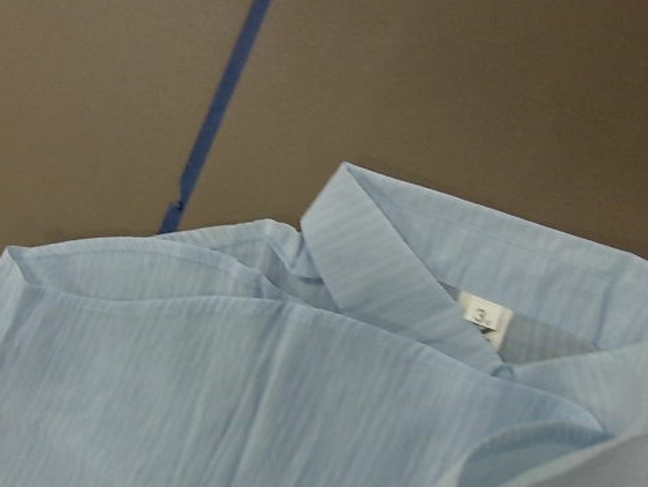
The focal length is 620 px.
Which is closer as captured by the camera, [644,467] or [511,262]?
[644,467]

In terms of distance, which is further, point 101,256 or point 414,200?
point 101,256

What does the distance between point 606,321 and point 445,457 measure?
97 millimetres

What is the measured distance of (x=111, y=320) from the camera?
0.355 meters

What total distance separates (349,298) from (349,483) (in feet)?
0.307

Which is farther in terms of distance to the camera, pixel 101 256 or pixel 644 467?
pixel 101 256

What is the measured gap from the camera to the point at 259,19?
1.098 ft

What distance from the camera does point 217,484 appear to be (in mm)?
331

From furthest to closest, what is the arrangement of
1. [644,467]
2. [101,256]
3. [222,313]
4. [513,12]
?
[101,256], [222,313], [513,12], [644,467]

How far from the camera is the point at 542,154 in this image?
295 millimetres

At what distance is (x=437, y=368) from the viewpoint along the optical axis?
30.0 cm

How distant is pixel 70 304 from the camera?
362 mm

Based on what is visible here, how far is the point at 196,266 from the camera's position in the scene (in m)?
0.341

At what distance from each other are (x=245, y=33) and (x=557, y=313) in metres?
0.212

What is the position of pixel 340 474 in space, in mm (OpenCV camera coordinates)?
(8, 117, 312)

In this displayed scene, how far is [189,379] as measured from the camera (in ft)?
1.116

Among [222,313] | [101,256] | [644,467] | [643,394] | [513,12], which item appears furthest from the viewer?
[101,256]

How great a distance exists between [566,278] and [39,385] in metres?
0.301

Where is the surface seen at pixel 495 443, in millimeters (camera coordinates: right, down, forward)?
(76, 88, 275)

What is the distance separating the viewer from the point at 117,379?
35.3cm

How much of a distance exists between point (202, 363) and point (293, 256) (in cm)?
7.9

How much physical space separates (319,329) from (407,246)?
62mm

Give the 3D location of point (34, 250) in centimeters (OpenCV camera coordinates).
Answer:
(-17.5, 0.4, 37.1)
